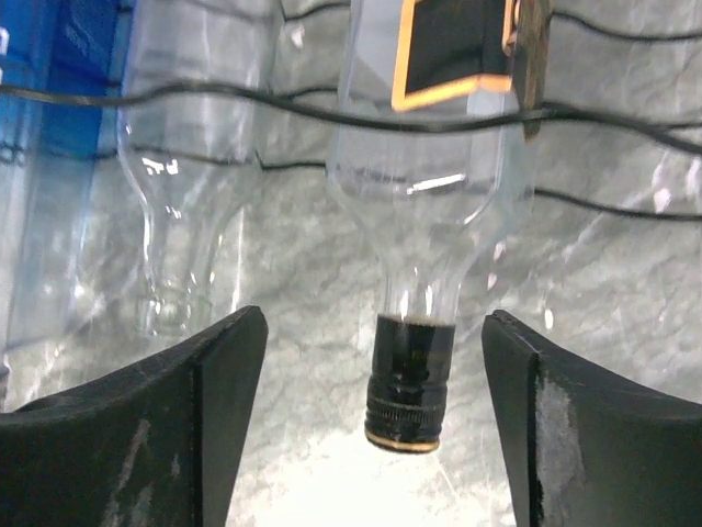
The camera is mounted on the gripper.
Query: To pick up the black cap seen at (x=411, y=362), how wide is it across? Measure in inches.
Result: 1.1 inches
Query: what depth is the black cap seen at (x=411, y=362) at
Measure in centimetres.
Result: 16.5 centimetres
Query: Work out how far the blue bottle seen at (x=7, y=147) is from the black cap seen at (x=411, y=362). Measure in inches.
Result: 7.0 inches
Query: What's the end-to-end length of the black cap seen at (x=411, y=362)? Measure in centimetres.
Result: 4.5 centimetres
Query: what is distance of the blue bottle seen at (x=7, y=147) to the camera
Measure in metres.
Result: 0.184 metres
